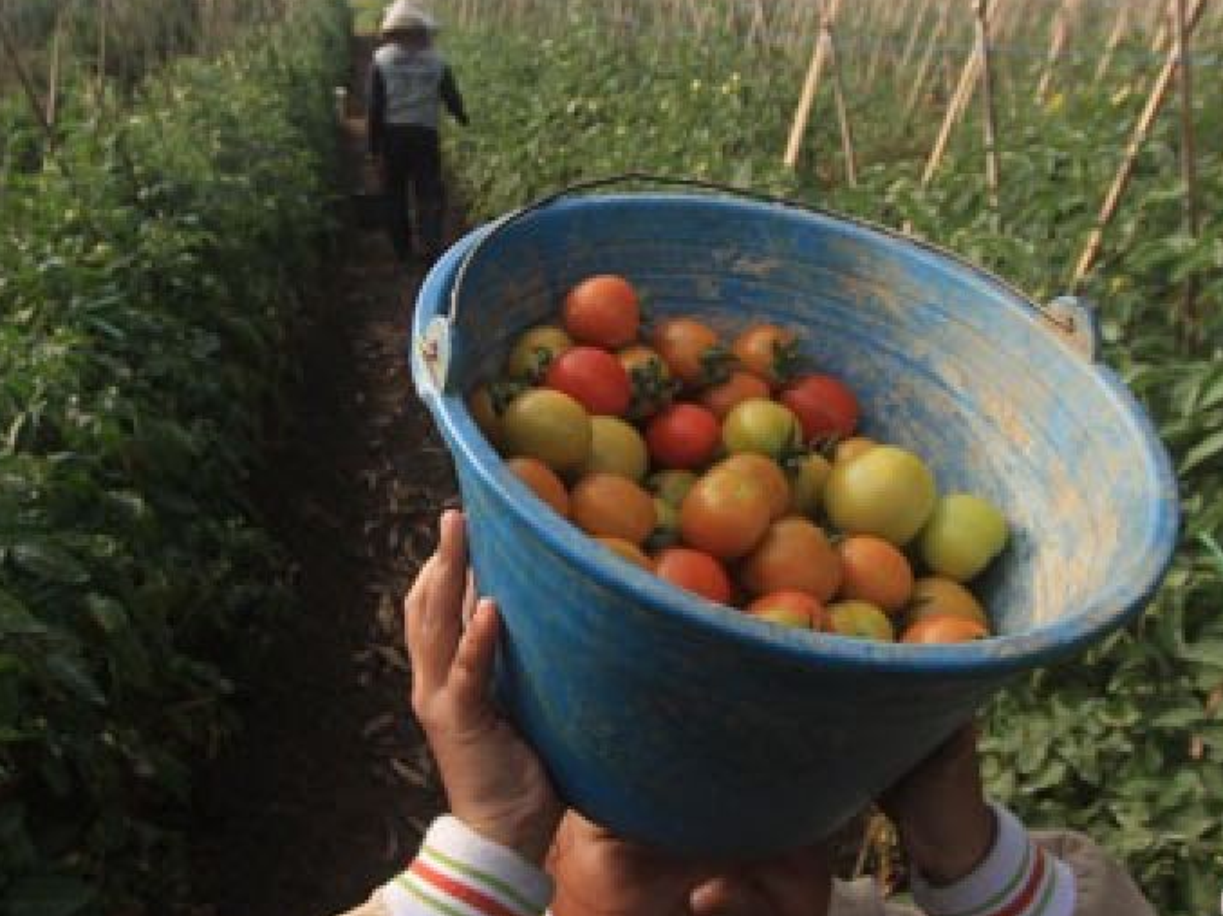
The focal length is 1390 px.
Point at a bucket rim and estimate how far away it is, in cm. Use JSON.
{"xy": [763, 631], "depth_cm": 47.1}
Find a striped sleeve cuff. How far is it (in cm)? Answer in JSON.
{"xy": [468, 898], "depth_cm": 56.1}
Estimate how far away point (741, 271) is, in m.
0.763
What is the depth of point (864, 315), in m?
0.742
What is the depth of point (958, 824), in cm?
62.2
